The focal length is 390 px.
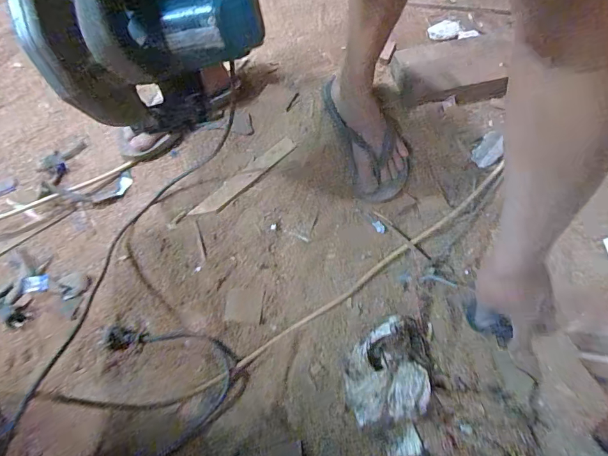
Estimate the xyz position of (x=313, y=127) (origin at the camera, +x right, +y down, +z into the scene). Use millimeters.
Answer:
(19, -204, 788)

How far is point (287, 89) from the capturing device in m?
0.830

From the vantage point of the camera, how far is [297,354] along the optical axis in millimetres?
619

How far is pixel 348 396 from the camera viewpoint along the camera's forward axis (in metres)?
0.579

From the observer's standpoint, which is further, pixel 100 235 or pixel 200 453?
pixel 100 235

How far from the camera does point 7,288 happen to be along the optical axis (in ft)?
2.140

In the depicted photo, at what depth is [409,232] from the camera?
0.698m

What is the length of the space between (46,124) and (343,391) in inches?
29.97

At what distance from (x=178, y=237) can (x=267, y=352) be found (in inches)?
10.16

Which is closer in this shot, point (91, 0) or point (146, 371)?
point (91, 0)

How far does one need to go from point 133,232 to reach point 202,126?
24.7 centimetres

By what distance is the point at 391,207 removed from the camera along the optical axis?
0.715 meters

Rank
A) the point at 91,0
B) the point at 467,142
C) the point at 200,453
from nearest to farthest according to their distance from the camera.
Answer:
1. the point at 91,0
2. the point at 200,453
3. the point at 467,142

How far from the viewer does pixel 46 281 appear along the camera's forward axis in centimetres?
66.2

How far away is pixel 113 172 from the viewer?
0.745 meters

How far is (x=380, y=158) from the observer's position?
73.1cm

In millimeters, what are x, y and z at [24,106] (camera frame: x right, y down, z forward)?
(-577, -251, 801)

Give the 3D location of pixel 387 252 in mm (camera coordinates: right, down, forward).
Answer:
(148, 43, 681)

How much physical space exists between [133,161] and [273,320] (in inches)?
16.27

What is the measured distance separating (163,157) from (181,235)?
0.173 m

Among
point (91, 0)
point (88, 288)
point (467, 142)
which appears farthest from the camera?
point (467, 142)

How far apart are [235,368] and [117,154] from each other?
47.3 cm
